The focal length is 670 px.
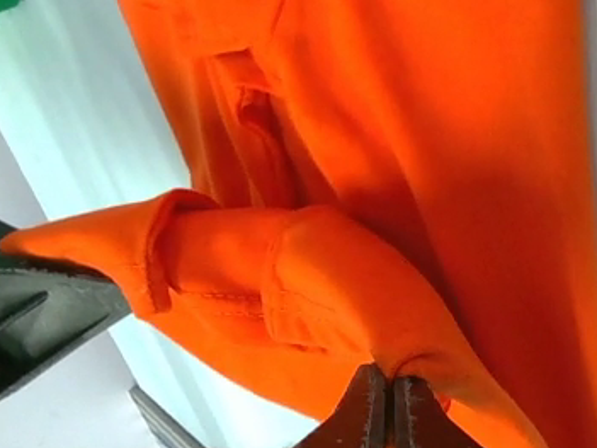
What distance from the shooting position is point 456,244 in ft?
0.64

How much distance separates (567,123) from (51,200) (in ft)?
2.21

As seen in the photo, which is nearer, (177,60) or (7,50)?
(177,60)

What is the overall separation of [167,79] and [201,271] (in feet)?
0.30

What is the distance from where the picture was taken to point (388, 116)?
0.621 feet

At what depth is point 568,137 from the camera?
155 millimetres

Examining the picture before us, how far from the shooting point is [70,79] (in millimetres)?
468

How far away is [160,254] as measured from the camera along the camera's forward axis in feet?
0.92

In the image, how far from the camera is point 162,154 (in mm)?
399

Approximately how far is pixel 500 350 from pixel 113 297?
16.3 cm

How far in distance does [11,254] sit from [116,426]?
0.72 metres

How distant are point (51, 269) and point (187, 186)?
12.1cm

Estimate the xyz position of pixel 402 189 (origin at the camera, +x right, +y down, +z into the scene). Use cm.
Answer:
(3.2, -1.0, 20.7)

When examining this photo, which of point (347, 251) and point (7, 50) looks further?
point (7, 50)

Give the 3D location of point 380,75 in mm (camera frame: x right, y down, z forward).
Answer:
(23, -41, 186)

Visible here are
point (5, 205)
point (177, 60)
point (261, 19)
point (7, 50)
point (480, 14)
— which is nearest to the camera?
point (480, 14)

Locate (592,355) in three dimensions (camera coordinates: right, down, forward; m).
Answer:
(0.086, 0.039, 0.181)

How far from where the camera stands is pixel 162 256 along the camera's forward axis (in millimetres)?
280

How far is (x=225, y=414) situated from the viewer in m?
0.60

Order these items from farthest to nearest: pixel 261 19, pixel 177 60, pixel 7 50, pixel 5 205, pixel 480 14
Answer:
pixel 5 205
pixel 7 50
pixel 177 60
pixel 261 19
pixel 480 14

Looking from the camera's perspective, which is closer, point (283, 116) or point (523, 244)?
point (523, 244)

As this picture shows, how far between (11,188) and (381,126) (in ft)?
2.32

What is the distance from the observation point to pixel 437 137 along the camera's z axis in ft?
0.60
